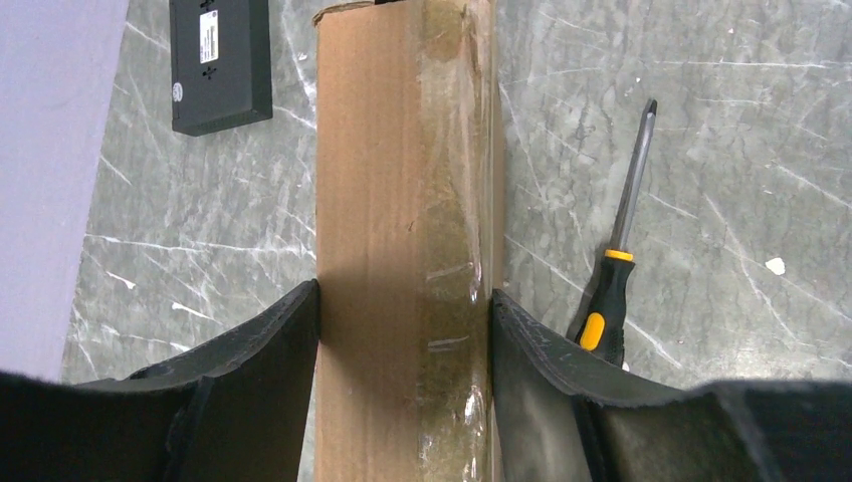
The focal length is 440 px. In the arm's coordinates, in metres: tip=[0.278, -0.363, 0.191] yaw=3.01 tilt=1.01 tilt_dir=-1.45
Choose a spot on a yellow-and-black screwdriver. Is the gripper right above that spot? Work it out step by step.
Yellow-and-black screwdriver: pixel (602, 331)
Spot straight below the gripper: (407, 294)
Gap right in the image ≈ 0.062 m
Gap up in the image ≈ -0.027 m
Image right, in the arm's axes = (cos(yaw), sin(yaw)) = (cos(3.01), sin(3.01)) = (-0.991, 0.131)
Image up, in the arm's axes = (-sin(yaw), cos(yaw)) = (-0.131, -0.991)
Move = gap right · image right + gap up · image up = 0.062 · (-0.991, 0.131) + (-0.027) · (-0.131, -0.991) = (-0.058, 0.035) m
New position = tip + move = (0.278, -0.363) + (-0.058, 0.035) = (0.220, -0.328) m
Length of the move = √((-0.058)² + 0.035²) = 0.068 m
Lined up (within 0.02 m)? 0.068 ≥ 0.02, so no
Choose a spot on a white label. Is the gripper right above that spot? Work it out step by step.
White label: pixel (208, 20)
Spot straight below the gripper: (407, 294)
Gap right in the image ≈ -0.265 m
Gap up in the image ≈ 0.237 m
Image right, in the arm's axes = (cos(yaw), sin(yaw)) = (cos(3.01), sin(3.01)) = (-0.991, 0.131)
Image up, in the arm's axes = (-sin(yaw), cos(yaw)) = (-0.131, -0.991)
Move = gap right · image right + gap up · image up = -0.265 · (-0.991, 0.131) + 0.237 · (-0.131, -0.991) = (0.232, -0.270) m
New position = tip + move = (0.278, -0.363) + (0.232, -0.270) = (0.510, -0.633) m
Length of the move = √(0.232² + (-0.270)²) = 0.356 m
Lined up (within 0.02 m)? 0.356 ≥ 0.02, so no
